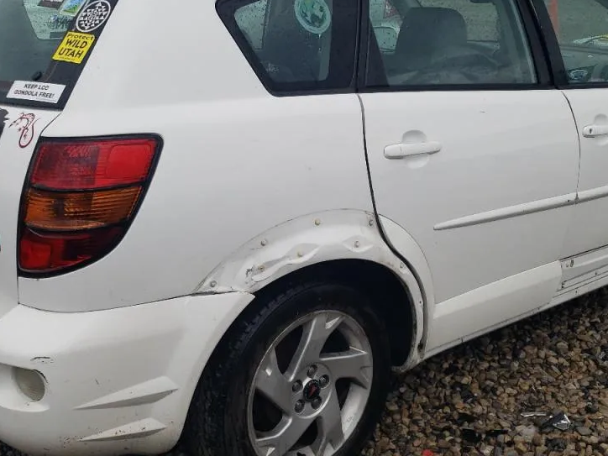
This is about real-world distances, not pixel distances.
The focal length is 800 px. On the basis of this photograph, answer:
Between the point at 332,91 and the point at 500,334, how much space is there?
5.68 feet

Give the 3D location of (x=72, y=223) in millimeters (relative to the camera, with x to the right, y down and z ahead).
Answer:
(-579, -11, 1993)

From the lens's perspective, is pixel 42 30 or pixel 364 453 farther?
pixel 364 453

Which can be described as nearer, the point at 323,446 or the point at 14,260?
the point at 14,260

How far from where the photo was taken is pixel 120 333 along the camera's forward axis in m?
2.05

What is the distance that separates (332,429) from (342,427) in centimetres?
4

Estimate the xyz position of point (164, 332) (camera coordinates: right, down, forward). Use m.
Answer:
(-0.37, 0.28, 2.10)

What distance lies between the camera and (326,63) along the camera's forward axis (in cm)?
240

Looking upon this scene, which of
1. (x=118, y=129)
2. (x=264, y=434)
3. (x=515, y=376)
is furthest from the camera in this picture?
(x=515, y=376)

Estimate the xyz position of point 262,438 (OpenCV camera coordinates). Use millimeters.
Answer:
(-126, 640, 2444)

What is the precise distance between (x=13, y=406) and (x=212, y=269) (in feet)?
2.05

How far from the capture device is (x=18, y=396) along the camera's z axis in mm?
2100

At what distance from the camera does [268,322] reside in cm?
226

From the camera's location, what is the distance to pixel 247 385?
2.29m

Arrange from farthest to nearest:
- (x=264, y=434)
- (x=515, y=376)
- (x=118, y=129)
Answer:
(x=515, y=376) > (x=264, y=434) > (x=118, y=129)

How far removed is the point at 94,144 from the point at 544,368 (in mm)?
2209

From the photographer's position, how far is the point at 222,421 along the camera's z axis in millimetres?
2279

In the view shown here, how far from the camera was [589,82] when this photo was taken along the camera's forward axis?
3.09 meters

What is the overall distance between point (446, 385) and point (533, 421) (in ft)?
1.25

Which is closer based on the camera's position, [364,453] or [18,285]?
[18,285]

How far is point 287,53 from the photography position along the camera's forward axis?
235cm

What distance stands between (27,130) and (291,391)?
1090 millimetres

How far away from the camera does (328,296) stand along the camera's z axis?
239 centimetres
